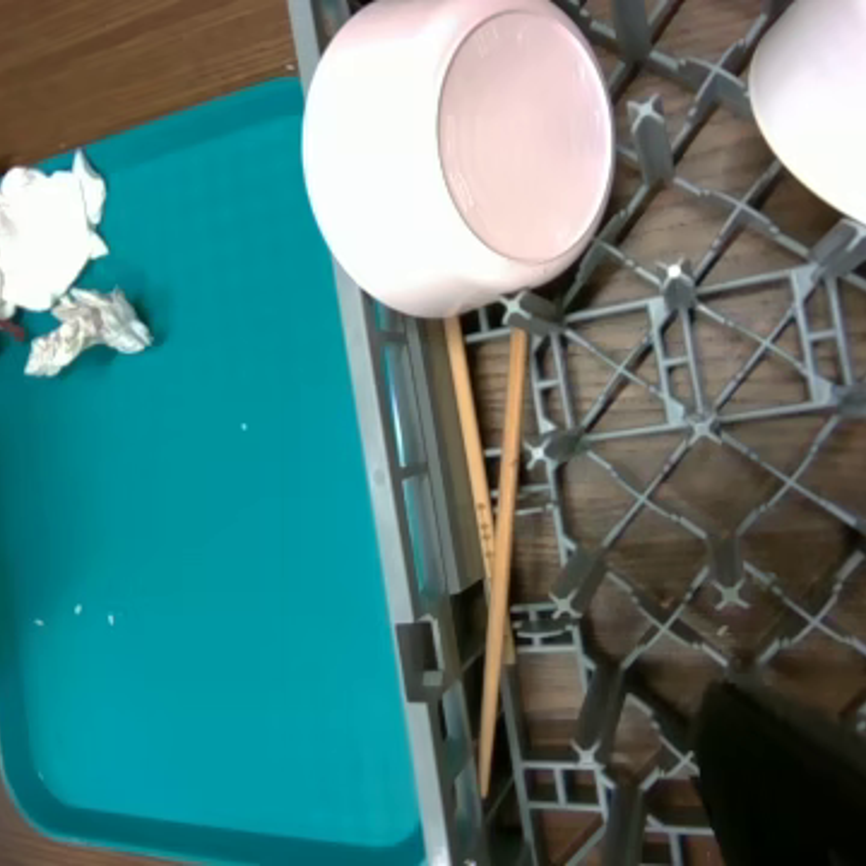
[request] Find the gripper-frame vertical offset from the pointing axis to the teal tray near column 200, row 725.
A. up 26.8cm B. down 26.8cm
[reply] B. down 26.8cm
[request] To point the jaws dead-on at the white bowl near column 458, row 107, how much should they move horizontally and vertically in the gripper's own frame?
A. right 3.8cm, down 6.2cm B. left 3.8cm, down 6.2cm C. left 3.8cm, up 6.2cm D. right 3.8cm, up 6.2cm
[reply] D. right 3.8cm, up 6.2cm
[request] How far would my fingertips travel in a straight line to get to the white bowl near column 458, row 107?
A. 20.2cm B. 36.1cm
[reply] A. 20.2cm
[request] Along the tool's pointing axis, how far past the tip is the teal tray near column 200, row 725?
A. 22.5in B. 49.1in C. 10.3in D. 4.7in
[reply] C. 10.3in
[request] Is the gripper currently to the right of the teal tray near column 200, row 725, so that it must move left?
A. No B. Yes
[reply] B. Yes
